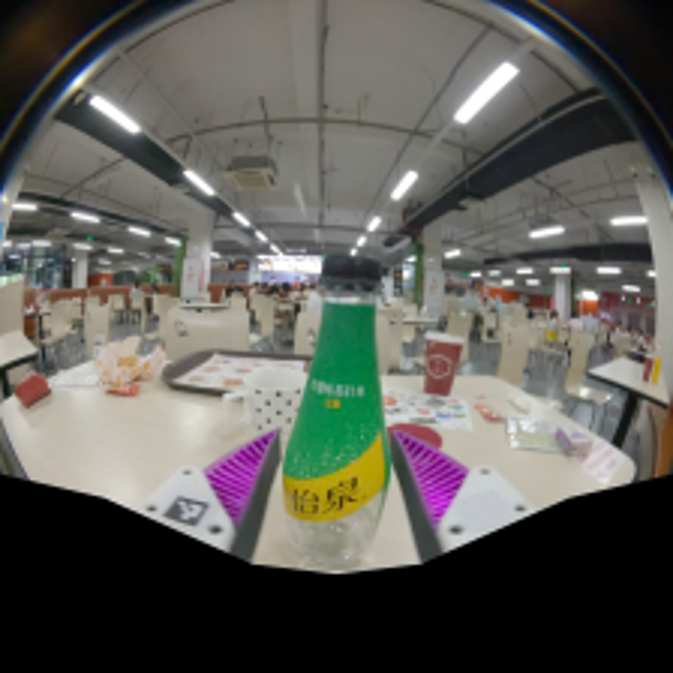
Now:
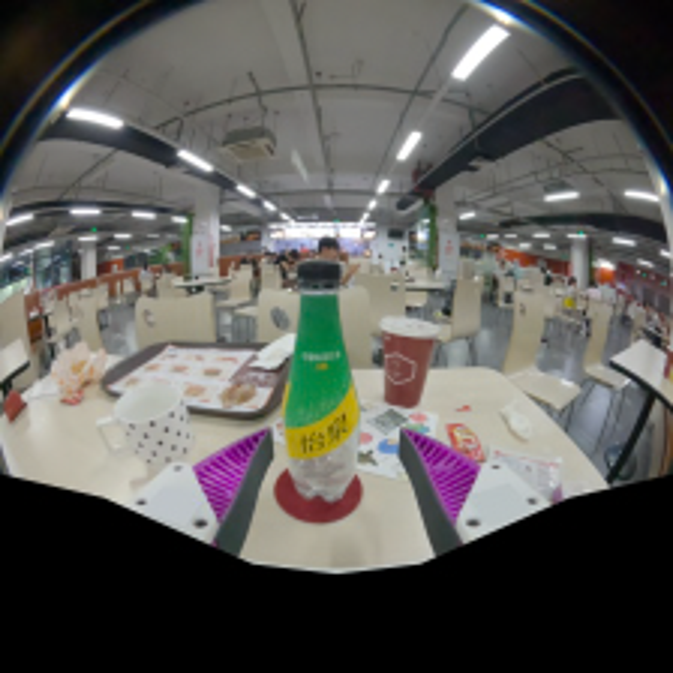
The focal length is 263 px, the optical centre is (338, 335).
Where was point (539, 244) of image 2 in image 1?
[522, 280]
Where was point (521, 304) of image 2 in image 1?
[508, 335]
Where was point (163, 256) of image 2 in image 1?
[152, 277]
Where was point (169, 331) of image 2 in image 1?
[205, 342]
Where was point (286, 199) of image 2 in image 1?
[277, 231]
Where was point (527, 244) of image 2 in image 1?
[510, 281]
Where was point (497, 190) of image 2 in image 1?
[483, 229]
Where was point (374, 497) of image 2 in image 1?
[450, 439]
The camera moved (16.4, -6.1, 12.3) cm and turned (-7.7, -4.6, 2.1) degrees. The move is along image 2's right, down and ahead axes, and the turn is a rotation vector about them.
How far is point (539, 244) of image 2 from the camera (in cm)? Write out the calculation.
Same point in image 1: (522, 280)
Lens distortion: too large to triangulate
Estimated depth ≈ 555.8 cm
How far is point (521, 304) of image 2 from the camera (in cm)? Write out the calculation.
Same point in image 1: (508, 335)
Lens distortion: too large to triangulate
Estimated depth ≈ 112.6 cm
